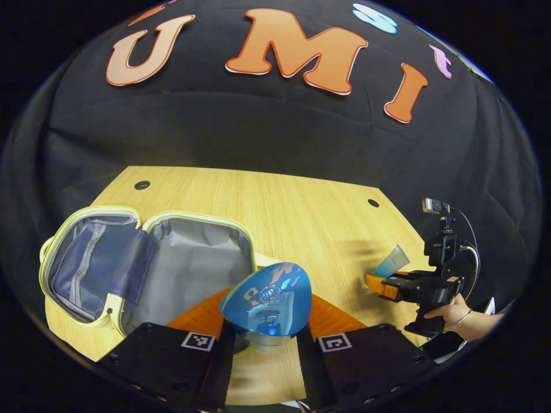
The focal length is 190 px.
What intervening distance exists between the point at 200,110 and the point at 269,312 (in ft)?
1.89

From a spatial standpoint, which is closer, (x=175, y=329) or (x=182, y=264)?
(x=175, y=329)

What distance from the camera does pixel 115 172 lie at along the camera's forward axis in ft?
1.78

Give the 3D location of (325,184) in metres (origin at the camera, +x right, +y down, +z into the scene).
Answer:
(0.202, -0.098, 0.712)

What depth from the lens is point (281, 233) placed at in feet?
1.48

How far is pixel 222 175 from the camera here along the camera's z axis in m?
0.62

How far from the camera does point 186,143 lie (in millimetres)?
528

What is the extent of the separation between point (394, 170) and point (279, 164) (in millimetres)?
516

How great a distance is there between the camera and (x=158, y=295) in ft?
0.76

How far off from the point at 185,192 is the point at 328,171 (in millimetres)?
524

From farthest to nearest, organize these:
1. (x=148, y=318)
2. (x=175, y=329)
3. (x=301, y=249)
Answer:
(x=301, y=249) → (x=148, y=318) → (x=175, y=329)

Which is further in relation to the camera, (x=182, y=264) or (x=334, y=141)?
(x=334, y=141)

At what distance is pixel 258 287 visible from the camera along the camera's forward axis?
98mm

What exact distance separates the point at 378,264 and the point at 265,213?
35.5 centimetres

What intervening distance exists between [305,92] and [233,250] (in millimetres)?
510

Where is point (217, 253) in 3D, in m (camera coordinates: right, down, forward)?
(-0.116, 0.106, 0.344)

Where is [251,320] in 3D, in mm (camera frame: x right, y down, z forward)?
(-12, 67, 78)

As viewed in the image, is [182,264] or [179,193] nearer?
[182,264]

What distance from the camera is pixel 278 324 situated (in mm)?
76

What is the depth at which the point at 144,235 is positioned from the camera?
26.9 cm

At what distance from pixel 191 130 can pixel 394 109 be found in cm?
69.5

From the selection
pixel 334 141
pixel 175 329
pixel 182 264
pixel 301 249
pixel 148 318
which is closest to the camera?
pixel 175 329

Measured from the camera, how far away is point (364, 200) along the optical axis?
686 mm
